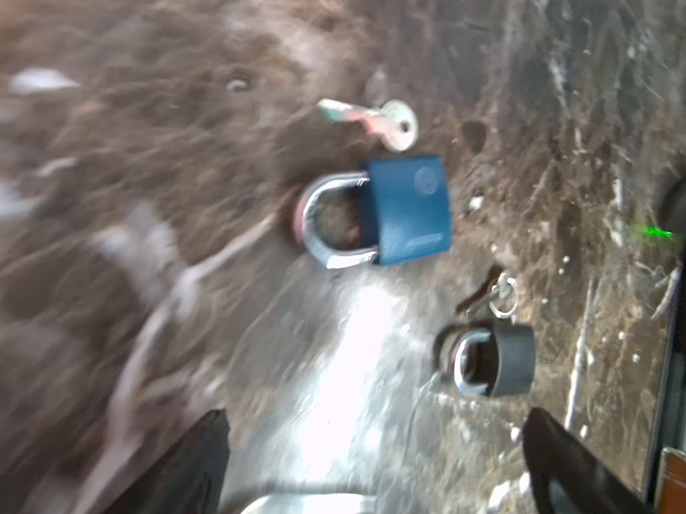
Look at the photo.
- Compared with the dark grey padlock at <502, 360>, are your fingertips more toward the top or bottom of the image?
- The fingertips are closer to the bottom edge than the dark grey padlock at <502, 360>.
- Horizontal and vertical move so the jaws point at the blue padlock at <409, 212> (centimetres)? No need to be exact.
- Go 2 cm to the right and 4 cm up.
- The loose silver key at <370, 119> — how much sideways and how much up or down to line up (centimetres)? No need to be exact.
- Shift it 0 cm to the right and 6 cm up.
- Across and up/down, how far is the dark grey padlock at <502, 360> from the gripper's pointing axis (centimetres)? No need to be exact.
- The alignment correction needed for the dark grey padlock at <502, 360> in the end effector's frame is 6 cm to the right and 3 cm down.
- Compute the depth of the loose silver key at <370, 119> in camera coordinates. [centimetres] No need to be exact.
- I'd estimate 14 cm.
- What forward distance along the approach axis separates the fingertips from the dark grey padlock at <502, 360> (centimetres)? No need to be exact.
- About 5 cm, forward only.
